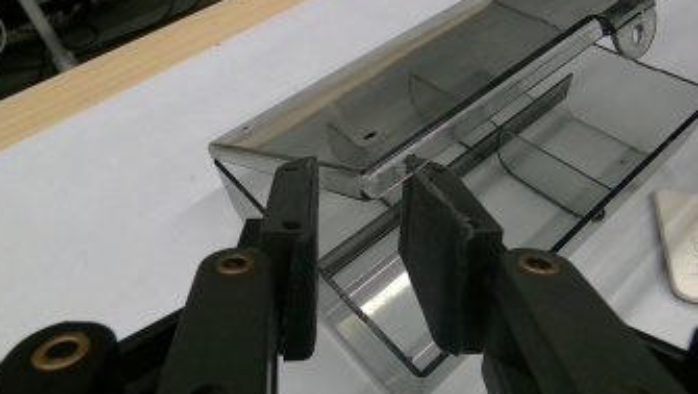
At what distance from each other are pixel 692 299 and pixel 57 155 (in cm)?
32.9

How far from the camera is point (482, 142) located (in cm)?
22.5

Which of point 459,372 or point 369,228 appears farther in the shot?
point 369,228

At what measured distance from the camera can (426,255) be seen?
0.294 ft

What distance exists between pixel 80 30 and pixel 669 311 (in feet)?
6.141

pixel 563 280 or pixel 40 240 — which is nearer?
pixel 563 280

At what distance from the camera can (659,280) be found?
193 millimetres

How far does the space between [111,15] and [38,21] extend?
0.427 metres

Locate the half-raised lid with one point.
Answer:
(430, 78)

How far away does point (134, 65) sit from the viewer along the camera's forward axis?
0.359m

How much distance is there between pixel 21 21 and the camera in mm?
1555

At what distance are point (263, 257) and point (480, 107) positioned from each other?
0.202 feet

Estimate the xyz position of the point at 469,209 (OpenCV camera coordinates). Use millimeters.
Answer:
(22, 2, 82)

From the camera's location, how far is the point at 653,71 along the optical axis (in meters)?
0.210

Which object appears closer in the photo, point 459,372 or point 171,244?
point 459,372

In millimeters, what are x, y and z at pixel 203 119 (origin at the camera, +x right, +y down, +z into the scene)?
(-91, -48, 277)

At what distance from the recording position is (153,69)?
0.352 metres

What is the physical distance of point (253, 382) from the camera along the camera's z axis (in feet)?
0.167
